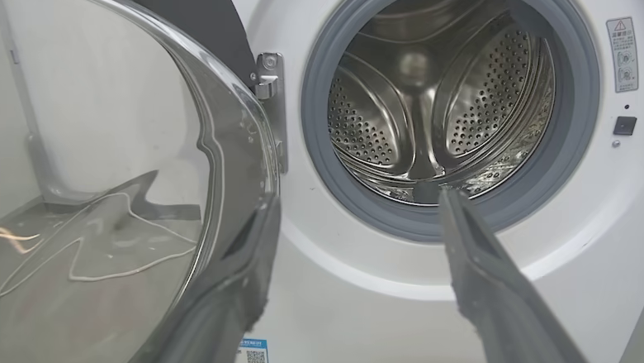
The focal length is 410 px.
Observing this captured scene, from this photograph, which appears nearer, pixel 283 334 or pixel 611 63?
pixel 611 63

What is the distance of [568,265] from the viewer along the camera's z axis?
50.1 centimetres

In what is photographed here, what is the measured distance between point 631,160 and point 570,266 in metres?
0.155

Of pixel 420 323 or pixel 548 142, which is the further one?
pixel 420 323

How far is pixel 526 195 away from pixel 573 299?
6.84 inches

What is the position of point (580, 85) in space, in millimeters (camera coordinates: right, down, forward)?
(292, -109, 426)

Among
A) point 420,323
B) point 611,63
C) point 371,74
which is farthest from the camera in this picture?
point 371,74

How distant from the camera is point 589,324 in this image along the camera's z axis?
539 mm

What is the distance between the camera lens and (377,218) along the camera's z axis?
532mm

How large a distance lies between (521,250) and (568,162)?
13.4 centimetres

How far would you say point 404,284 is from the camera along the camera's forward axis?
0.558 meters

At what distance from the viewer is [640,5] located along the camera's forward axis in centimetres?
38.1

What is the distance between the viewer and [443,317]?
0.558m

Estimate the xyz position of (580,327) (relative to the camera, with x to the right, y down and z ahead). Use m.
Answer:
(0.371, 0.212, 0.541)

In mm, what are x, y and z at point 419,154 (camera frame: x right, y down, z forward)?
(217, -61, 882)

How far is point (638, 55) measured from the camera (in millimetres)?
403

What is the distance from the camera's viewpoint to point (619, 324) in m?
0.535

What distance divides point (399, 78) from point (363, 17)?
0.415 m

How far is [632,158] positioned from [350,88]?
1.722 feet

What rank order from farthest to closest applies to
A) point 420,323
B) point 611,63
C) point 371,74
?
point 371,74 > point 420,323 > point 611,63

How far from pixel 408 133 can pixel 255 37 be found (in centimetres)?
49.1

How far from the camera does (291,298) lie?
1.879 feet

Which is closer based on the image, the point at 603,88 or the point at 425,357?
the point at 603,88
